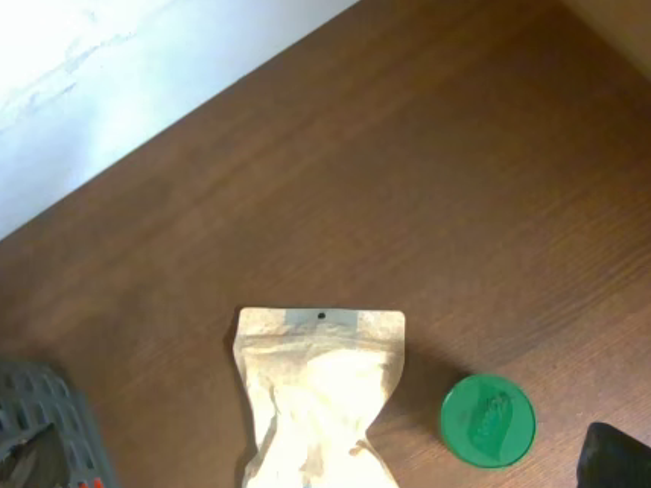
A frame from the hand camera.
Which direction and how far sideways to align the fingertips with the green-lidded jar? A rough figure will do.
0.11 m right
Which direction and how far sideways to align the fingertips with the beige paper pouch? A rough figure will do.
0.01 m left
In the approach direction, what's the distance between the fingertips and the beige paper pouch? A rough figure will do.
0.29 m
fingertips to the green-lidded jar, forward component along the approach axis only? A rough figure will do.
0.20 m
